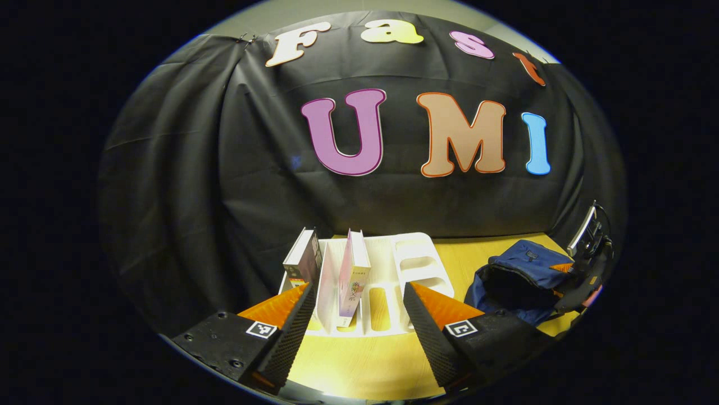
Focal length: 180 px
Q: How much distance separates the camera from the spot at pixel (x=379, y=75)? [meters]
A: 0.389 meters
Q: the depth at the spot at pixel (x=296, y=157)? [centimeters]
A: 58.5 centimeters
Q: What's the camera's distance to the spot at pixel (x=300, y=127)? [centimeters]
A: 52.4 centimeters
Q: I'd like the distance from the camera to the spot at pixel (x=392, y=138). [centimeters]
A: 48.4 centimeters
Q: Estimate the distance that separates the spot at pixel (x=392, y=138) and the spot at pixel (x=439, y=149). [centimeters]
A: 14.5 centimeters
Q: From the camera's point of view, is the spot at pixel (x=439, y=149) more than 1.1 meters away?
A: No
